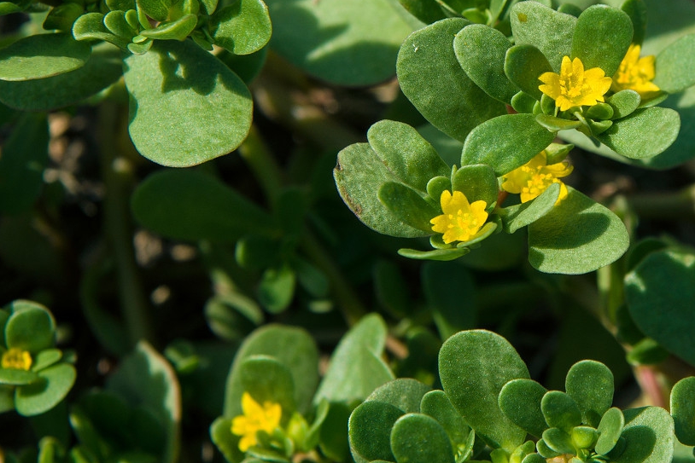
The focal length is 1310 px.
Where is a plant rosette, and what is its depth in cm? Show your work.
Pixel: (479, 195)
Edges: (337, 166), (626, 230)
Apparent size = √((626 - 337)² + (230 - 166)²) = 296 px
Actual size ≈ 3.3 cm
Depth = focal length · actual size / apparent size = 1310 · 3.3 / 296 = 14.6 cm
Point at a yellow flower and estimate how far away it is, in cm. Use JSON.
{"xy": [575, 84], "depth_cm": 14.9}
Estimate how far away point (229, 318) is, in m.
0.20
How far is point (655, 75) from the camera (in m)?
0.16
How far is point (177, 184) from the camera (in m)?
0.18
